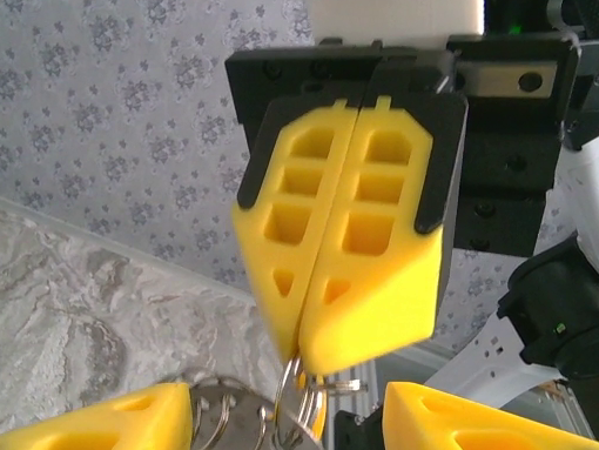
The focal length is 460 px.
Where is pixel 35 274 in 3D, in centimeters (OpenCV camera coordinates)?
(-36.4, 6.8, 61.7)

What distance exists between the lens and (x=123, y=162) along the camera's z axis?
2.310 ft

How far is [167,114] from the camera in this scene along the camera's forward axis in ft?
2.150

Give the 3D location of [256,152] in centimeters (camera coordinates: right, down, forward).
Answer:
(-1.1, -1.9, 12.2)

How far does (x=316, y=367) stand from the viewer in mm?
98

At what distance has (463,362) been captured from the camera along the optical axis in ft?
1.486

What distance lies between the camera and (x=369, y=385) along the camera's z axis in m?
0.745

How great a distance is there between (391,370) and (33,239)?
619 mm

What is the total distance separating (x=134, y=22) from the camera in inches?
23.00

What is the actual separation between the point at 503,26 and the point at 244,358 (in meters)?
0.573

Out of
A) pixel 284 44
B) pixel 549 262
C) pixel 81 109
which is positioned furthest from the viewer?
pixel 81 109

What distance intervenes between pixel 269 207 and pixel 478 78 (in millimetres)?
74

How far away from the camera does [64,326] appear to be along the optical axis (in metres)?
0.581

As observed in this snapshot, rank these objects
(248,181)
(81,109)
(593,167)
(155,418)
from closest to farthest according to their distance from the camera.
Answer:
(155,418) → (248,181) → (593,167) → (81,109)

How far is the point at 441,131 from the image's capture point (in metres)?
0.111

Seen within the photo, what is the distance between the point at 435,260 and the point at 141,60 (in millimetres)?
611

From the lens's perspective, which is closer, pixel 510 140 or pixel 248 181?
pixel 248 181

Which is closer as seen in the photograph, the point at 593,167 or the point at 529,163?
the point at 529,163

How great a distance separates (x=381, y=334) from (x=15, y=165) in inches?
30.76

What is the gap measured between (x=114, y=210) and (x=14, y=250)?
0.169m

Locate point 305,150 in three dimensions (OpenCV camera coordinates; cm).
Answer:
(0.2, -2.0, 12.3)

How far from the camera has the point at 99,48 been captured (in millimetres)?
605

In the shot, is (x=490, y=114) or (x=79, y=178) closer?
(x=490, y=114)
